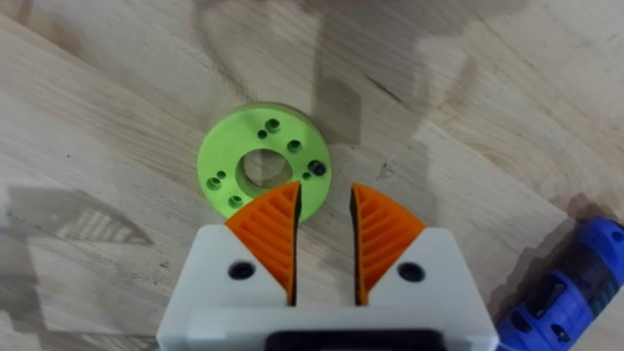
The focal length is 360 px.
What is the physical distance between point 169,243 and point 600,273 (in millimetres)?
323

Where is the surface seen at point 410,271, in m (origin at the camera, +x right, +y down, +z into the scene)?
(0.031, 0.035, 0.119)

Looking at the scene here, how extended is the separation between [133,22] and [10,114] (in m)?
0.113

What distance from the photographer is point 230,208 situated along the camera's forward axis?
0.253 m

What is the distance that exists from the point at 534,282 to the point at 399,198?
0.146 m

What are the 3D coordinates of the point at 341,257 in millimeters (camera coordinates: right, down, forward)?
(20, 74, 292)

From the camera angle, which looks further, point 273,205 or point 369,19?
point 369,19

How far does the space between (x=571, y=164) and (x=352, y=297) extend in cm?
19.8

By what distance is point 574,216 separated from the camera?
273 millimetres

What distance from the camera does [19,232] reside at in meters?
0.285

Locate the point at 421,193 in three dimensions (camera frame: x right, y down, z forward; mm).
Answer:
(78, 19, 266)

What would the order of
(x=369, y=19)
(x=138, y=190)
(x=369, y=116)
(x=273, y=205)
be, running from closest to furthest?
(x=273, y=205) → (x=369, y=19) → (x=369, y=116) → (x=138, y=190)

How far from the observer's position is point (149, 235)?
285 mm

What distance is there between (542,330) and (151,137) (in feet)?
1.060

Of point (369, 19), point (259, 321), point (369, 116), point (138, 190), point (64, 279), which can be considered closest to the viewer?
point (259, 321)

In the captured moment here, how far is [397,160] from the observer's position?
25.5 cm

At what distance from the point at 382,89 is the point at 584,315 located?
0.743 feet

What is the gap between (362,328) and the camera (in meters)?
0.094

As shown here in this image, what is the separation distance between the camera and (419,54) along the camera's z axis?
0.224m

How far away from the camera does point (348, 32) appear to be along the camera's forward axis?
0.720ft

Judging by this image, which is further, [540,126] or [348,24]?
[540,126]

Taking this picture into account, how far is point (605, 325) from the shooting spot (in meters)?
0.321
